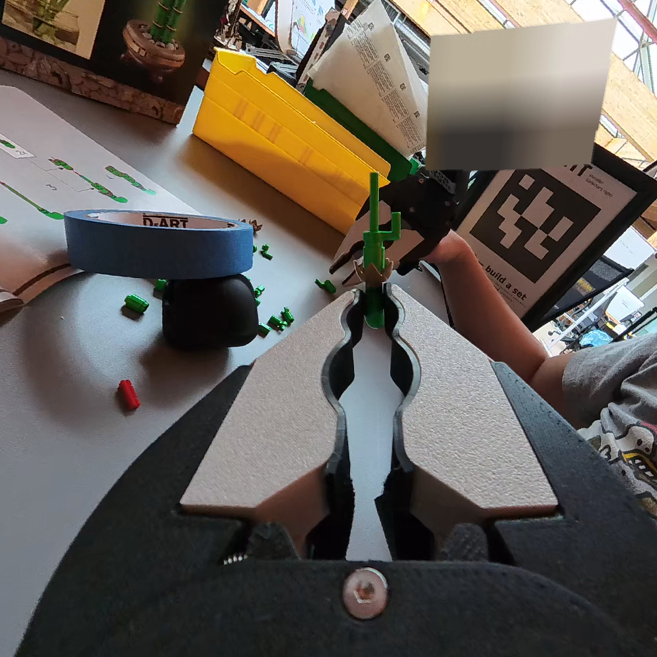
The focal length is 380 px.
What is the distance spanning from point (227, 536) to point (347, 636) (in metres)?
0.025

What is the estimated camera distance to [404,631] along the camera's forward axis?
0.046 m

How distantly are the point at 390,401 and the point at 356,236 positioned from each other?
0.595 feet

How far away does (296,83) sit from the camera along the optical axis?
1.093 metres

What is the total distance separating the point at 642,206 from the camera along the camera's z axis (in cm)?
51.5

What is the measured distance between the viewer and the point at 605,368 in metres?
0.373

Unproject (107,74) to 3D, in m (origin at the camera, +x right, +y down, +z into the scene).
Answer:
(-0.212, -0.251, 0.410)

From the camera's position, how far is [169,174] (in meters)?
0.395

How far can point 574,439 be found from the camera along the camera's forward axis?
0.230 feet

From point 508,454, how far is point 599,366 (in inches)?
15.99

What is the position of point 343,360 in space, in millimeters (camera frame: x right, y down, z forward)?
(5, 8, 102)

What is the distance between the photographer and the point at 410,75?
2.383 ft

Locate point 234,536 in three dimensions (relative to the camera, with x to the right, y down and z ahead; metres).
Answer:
(-0.014, 0.033, 0.064)

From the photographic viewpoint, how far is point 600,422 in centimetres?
33.4

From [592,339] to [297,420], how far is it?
492.2cm

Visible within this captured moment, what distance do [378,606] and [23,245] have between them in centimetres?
24.8

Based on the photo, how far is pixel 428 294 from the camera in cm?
61.0

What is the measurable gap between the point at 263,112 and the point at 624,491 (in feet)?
1.754
